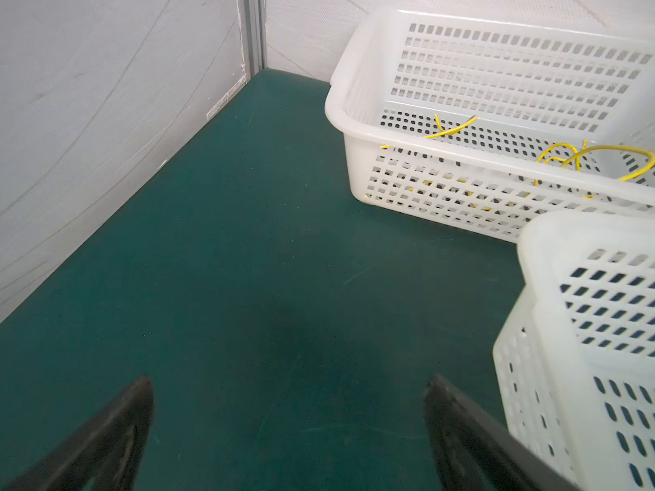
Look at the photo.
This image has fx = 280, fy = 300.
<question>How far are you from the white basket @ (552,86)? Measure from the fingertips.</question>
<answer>The white basket @ (552,86) lies roughly 0.442 metres from the fingertips.</answer>
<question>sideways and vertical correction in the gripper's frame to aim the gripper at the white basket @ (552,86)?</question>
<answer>The sideways and vertical offset from the gripper's axis to the white basket @ (552,86) is 0.312 metres right and 0.091 metres up.</answer>
